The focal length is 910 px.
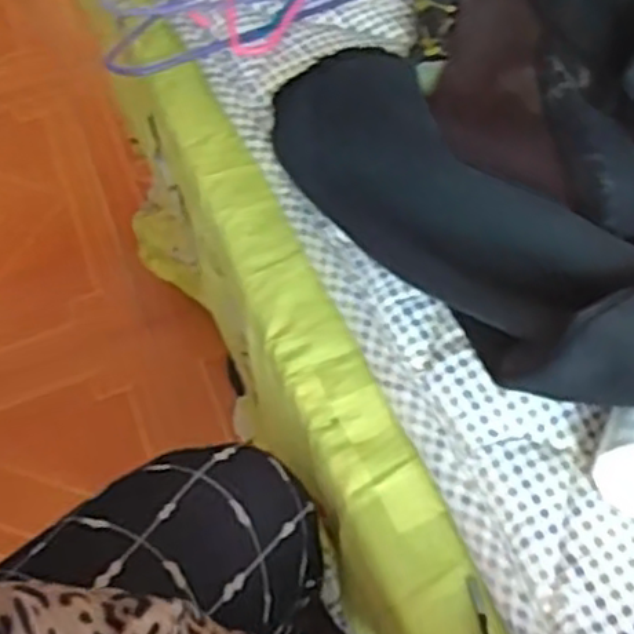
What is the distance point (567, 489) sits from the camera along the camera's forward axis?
18.90 inches

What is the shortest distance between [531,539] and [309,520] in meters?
0.130

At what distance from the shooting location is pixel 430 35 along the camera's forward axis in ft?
2.091

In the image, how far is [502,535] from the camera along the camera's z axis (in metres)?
0.475

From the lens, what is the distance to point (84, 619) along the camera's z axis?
328 mm

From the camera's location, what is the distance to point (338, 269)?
0.588m

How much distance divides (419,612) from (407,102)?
284mm

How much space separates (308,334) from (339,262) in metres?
0.051

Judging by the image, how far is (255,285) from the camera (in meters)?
0.608

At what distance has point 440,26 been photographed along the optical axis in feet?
2.079

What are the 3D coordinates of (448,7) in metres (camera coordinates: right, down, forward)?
(0.093, -0.219, 0.631)

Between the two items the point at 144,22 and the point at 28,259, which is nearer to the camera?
the point at 144,22

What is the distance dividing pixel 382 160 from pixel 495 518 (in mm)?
216

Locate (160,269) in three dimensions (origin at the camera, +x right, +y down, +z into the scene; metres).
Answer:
(-0.159, -0.051, 1.006)

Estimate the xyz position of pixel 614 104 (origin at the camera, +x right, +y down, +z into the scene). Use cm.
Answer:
(16.9, -12.1, 49.6)

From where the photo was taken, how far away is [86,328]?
42.74 inches

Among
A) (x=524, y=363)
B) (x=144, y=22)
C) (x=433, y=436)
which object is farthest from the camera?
(x=144, y=22)

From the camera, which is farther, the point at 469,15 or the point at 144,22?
the point at 144,22

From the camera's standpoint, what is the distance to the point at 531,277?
0.478 meters

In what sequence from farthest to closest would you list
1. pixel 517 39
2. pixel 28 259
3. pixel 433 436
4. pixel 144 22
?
pixel 28 259, pixel 144 22, pixel 517 39, pixel 433 436

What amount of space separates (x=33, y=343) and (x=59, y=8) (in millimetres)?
596

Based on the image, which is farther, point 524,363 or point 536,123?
point 536,123

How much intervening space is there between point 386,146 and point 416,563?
9.35 inches
